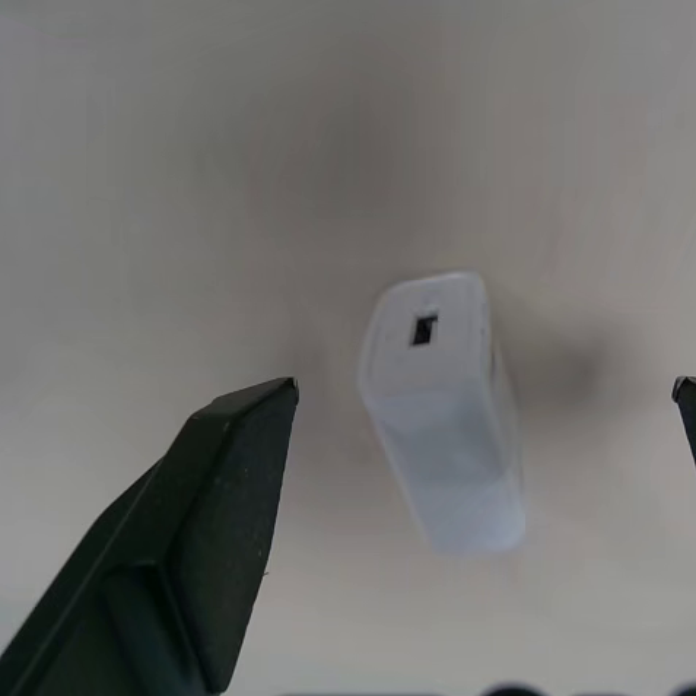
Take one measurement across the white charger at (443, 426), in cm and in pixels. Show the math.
Actual span ≈ 5.6 cm
Opposite edges: (407, 280), (474, 552)
Apparent span = √((474 - 407)² + (552 - 280)²) = 280 px
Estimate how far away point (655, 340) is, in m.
0.115
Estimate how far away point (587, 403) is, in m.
0.124
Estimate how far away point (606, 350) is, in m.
0.118
